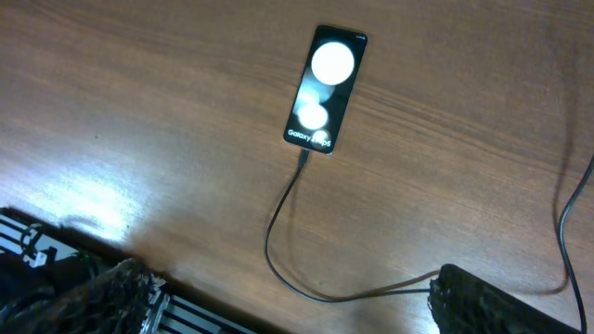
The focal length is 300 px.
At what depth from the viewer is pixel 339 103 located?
40.2 cm

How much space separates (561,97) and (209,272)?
50.7 cm

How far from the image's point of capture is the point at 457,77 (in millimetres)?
380

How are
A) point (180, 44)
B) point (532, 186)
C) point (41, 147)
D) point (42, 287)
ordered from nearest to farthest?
point (42, 287) → point (532, 186) → point (180, 44) → point (41, 147)

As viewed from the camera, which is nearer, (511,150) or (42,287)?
(42,287)

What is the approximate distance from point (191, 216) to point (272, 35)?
284mm

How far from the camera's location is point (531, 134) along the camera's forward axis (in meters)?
0.364

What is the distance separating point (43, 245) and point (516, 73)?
69.7cm

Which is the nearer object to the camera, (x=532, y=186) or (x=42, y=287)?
(x=42, y=287)

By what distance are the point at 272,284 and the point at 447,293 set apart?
0.359 metres

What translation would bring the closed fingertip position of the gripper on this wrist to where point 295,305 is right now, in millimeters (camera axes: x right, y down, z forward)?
(2, 155, 314)

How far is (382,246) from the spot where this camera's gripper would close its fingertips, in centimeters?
32.6

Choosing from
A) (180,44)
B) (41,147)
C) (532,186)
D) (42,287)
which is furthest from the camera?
(41,147)

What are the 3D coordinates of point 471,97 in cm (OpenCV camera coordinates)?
(22.4, -8.6, 37.7)

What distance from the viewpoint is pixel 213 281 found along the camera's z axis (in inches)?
16.93

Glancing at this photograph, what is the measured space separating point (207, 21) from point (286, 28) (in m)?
0.121

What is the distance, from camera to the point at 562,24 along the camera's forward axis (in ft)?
1.187

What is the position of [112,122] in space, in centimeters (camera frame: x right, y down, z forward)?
(-28.2, -6.9, 46.4)

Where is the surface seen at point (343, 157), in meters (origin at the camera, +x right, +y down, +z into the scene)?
(0.066, -0.012, 0.403)

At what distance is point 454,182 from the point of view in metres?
0.378

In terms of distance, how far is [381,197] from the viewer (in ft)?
1.289

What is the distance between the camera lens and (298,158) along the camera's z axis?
41.3 cm

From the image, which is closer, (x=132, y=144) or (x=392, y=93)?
(x=392, y=93)

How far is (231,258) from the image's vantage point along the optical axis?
0.426 m

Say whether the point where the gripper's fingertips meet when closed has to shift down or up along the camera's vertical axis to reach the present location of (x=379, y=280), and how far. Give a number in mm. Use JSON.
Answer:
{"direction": "down", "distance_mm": 114}

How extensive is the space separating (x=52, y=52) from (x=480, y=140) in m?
0.656

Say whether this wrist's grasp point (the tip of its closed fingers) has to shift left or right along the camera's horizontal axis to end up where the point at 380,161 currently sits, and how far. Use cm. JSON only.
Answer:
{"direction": "right", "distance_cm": 11.2}
